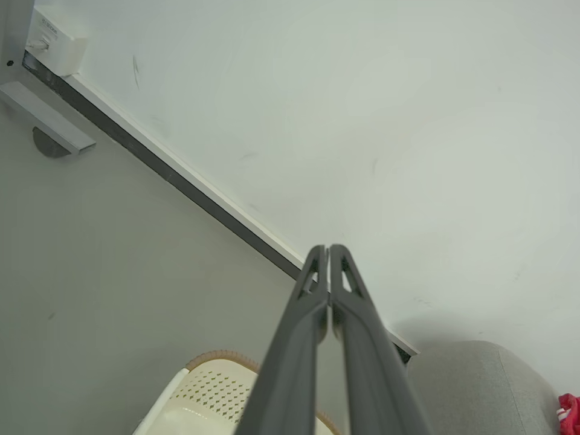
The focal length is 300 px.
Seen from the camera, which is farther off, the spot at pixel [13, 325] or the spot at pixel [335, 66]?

The spot at pixel [335, 66]

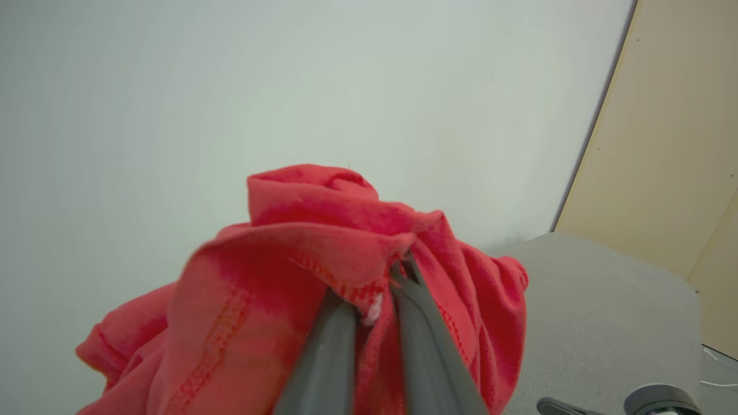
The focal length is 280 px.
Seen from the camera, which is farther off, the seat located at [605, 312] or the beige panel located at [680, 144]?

The beige panel

